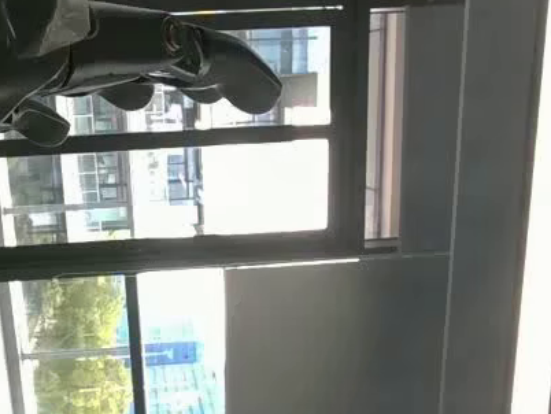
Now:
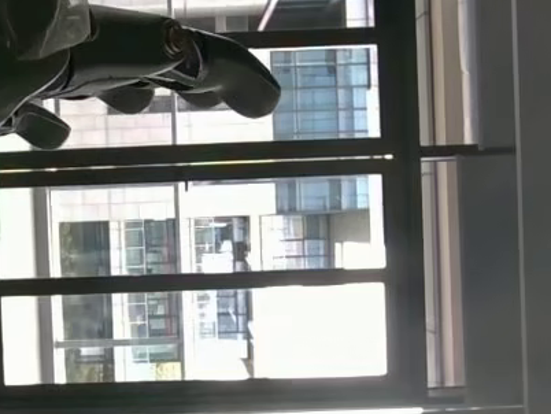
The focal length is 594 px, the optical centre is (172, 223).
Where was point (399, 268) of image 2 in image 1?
[344, 124]
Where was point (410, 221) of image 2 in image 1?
[357, 77]
